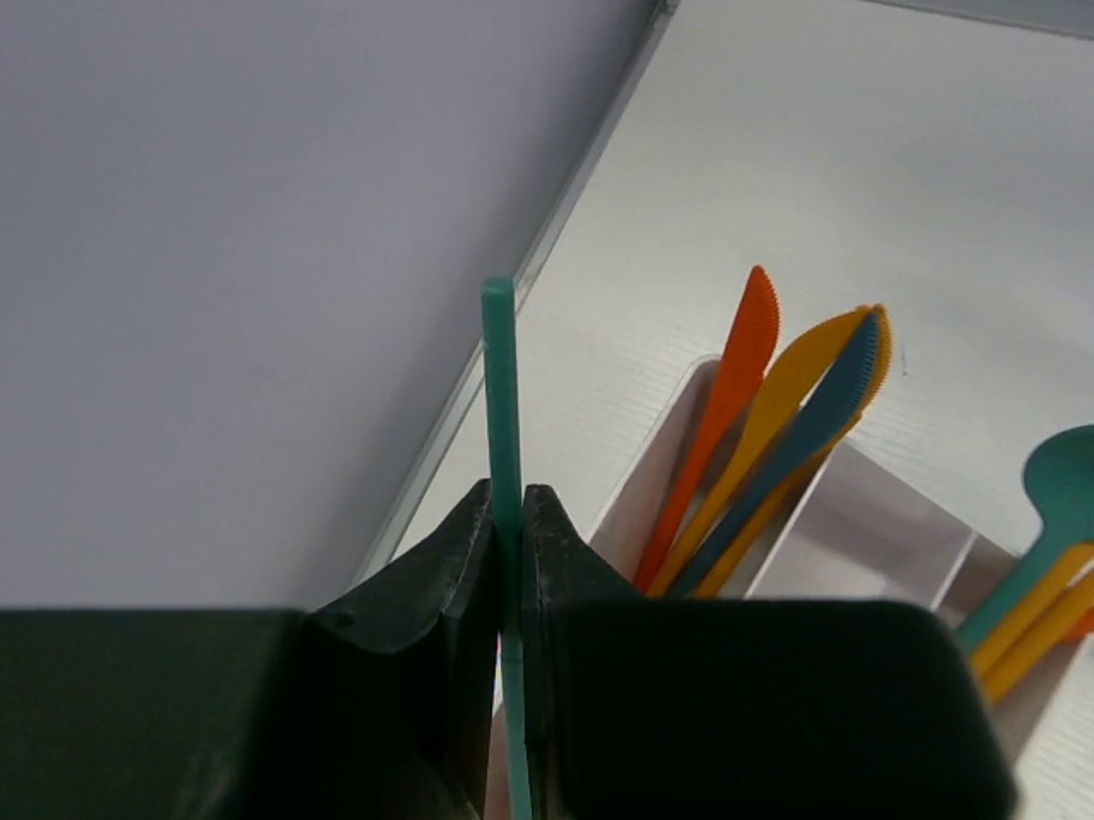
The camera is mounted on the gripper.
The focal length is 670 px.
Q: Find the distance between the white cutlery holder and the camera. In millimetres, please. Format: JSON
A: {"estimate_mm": 295}
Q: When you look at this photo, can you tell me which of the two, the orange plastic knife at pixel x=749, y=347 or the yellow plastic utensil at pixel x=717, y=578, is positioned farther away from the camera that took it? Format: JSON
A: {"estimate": "yellow plastic utensil"}
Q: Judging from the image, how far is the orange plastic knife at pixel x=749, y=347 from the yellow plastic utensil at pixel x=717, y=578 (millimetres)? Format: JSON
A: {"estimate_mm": 104}
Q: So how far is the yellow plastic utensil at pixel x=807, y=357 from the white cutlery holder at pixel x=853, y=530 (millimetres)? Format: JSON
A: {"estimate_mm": 138}
